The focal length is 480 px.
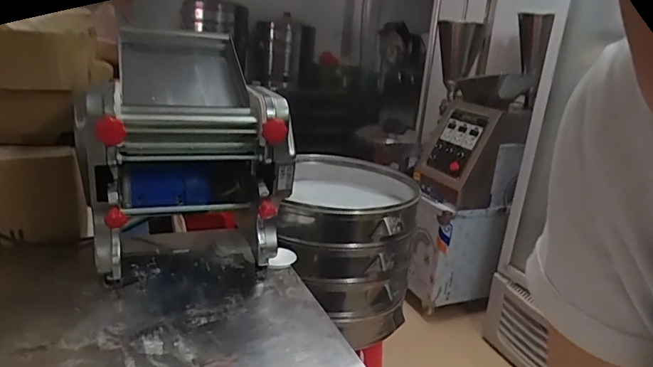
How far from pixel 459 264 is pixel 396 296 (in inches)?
36.79

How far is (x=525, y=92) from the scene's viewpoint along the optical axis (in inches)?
86.19

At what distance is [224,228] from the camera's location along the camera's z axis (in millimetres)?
1160

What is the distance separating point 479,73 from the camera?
232.8cm

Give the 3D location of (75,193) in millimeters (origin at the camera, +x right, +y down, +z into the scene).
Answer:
(-546, 21, 1051)

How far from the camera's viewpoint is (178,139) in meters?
0.84

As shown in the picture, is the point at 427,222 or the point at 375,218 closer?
the point at 375,218

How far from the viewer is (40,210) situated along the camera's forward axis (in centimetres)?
105.3

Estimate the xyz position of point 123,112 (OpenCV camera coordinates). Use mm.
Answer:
(-328, -116, 781)

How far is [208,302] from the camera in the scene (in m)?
0.85

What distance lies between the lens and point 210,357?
718 millimetres

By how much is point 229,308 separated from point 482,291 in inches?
64.54

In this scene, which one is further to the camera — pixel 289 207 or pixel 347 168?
pixel 347 168

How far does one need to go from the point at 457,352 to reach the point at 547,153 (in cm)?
92.1

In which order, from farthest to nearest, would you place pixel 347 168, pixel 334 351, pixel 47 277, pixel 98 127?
pixel 347 168 → pixel 47 277 → pixel 334 351 → pixel 98 127

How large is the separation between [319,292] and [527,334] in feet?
3.92

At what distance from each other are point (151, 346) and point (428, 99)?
201.5 cm

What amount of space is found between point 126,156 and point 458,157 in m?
1.54

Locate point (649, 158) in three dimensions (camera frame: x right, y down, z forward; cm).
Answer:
(17.0, -1.3, 25.4)

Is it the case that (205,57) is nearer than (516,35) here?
Yes

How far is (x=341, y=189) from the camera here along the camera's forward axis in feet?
4.84

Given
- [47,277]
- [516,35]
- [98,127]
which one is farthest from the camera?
[516,35]

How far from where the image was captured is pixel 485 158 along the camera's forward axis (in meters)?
2.02
